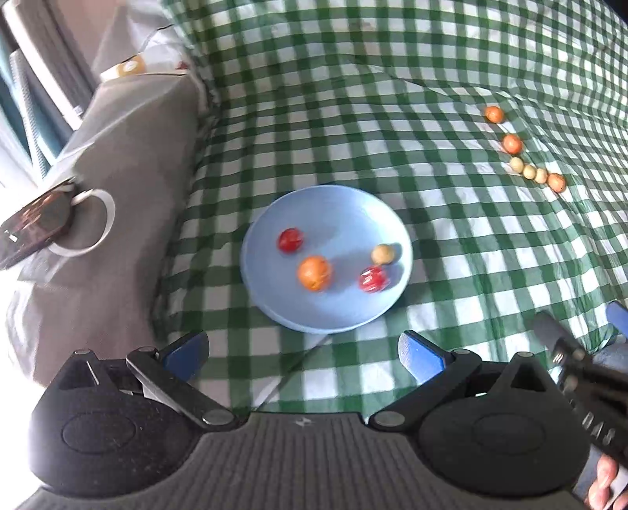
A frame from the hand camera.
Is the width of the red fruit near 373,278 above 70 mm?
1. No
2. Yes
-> 1. No
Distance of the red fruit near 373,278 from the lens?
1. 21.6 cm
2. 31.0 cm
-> 2. 31.0 cm
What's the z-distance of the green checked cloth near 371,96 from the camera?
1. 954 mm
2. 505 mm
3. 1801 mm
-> 2. 505 mm
